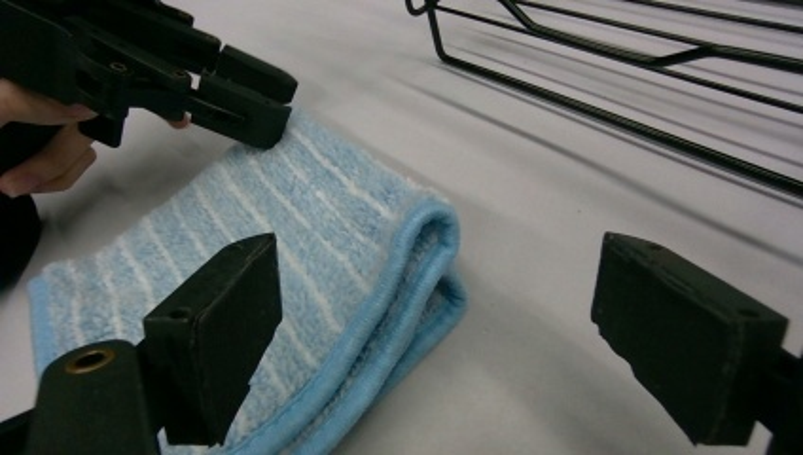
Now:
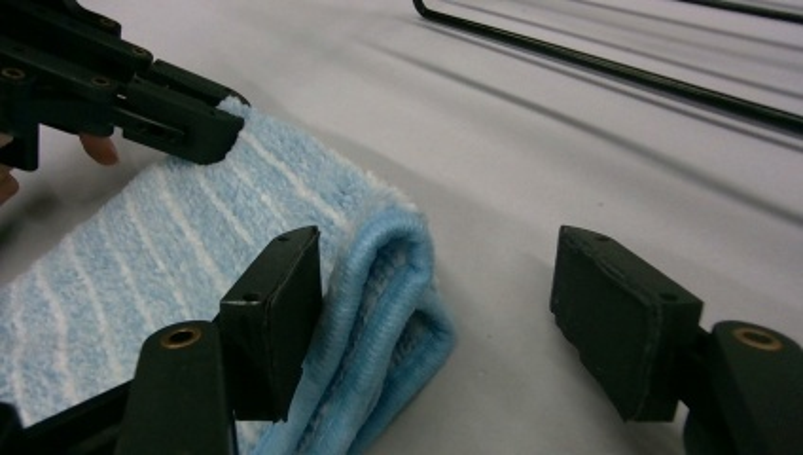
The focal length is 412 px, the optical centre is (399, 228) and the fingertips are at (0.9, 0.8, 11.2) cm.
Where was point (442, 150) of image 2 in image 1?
[457, 166]
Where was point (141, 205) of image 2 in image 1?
[211, 194]
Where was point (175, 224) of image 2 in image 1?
[245, 210]
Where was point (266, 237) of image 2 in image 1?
[321, 224]
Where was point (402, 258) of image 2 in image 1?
[435, 237]
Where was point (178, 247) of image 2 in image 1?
[249, 228]
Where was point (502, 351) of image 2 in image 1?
[501, 316]
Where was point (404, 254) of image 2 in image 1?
[436, 235]
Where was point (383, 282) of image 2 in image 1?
[421, 253]
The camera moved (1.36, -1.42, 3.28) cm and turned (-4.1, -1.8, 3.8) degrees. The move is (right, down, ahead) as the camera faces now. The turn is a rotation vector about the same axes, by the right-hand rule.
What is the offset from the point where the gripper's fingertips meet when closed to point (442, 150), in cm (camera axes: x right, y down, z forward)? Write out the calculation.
In image 1: (457, 166)
Lens distortion: small
Corrected for the turn = (457, 166) rotated by (4.1, 1.8, -3.8) degrees = (466, 131)
Parallax in x = 466 − 442 = 24 px
Pixels from centre = 466 − 399 = 67 px
Depth = (focal length × move right − pixels from centre × move ahead) / parallax = (412 × 1.36 − 67 × 3.28) / 24 = (560.32 − 219.76) / 24 = 340.56 / 24 = 14.2 cm
Right of the camera = (x − centre x) × depth / focal length = (442 − 399) × 14.2 / 412 = 1.5 cm
Down from the camera = (y − centre y) × depth / focal length = (150 − 228) × 14.2 / 412 = -2.7 cm
From the fingertips = (right, down, depth) − fingertips = (1.5, -2.7, 14.2) − (0.9, 0.8, 11.2) = (0.6, -3.5, 3.0) cm
Would the fingertips close on that exact spot? no
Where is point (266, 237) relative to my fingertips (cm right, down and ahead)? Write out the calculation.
In image 1: (321, 224)
Lens distortion: small
Corrected for the turn = (321, 224) rotated by (4.1, 1.8, -3.8) degrees = (333, 199)
Parallax in x = 333 − 266 = 67 px
Pixels from centre = 333 − 399 = -66 px
Depth = (focal length × move right − pixels from centre × move ahead) / parallax = (412 × 1.36 − (-66) × 3.28) / 67 = (560.32 − (-216.48)) / 67 = 776.8 / 67 = 11.6 cm
Right of the camera = (x − centre x) × depth / focal length = (266 − 399) × 11.6 / 412 = -3.7 cm
Down from the camera = (y − centre y) × depth / focal length = (237 − 228) × 11.6 / 412 = 0.3 cm
From the fingertips = (right, down, depth) − fingertips = (-3.7, 0.3, 11.6) − (0.9, 0.8, 11.2) = (-4.6, -0.5, 0.4) cm
Would the fingertips close on that exact spot? maybe
